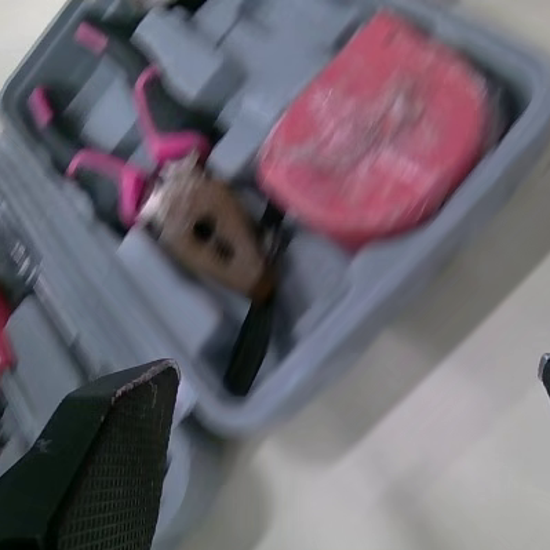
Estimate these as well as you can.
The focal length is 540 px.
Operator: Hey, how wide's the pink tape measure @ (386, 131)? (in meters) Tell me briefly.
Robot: In reality, the pink tape measure @ (386, 131) is 0.055 m wide.
